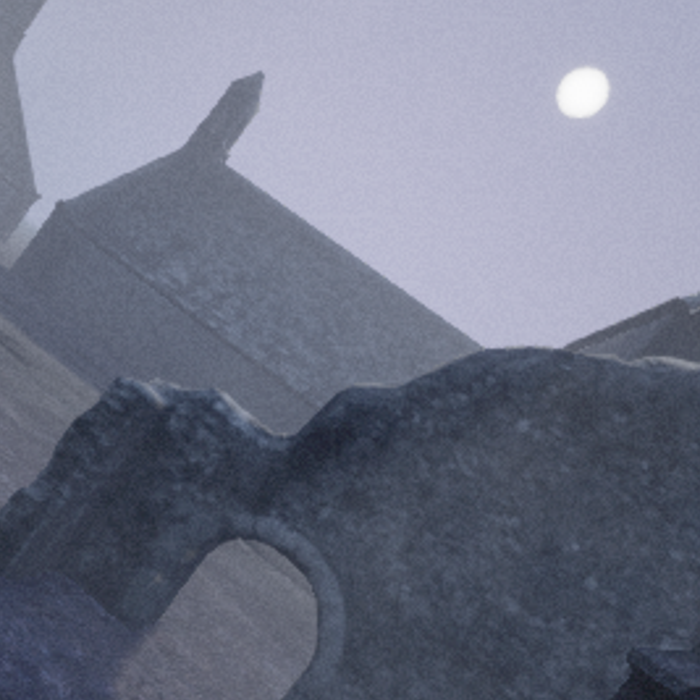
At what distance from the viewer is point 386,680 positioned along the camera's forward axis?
6274 millimetres

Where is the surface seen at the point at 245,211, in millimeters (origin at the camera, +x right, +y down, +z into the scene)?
(-4731, -5801, 36280)

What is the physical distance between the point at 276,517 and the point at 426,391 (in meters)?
1.50

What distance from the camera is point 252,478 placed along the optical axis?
259 inches

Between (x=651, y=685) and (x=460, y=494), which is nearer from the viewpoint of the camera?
(x=651, y=685)

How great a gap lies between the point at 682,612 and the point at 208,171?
33390mm

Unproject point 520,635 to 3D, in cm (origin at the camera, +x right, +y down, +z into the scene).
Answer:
(118, 210, 630)

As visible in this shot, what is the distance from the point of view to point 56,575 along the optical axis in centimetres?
633

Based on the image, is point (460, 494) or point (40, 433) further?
point (40, 433)

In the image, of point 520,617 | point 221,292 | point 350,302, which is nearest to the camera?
point 520,617

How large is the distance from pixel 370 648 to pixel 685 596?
2.20m

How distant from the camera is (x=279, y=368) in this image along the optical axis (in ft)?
100

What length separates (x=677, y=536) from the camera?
6.37m

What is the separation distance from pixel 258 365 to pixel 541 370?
24138 millimetres

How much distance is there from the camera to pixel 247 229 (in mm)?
35464

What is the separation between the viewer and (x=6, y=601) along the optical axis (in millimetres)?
5243

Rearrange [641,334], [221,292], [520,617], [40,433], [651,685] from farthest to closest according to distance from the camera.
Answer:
[221,292] > [641,334] > [40,433] > [520,617] > [651,685]

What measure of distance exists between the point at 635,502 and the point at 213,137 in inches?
1321

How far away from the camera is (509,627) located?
631 centimetres

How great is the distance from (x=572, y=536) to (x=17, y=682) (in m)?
4.03

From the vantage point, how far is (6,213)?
142 ft

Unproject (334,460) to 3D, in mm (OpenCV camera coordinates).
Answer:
(-166, 879, 6607)

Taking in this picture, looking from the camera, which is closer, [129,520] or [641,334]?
[129,520]
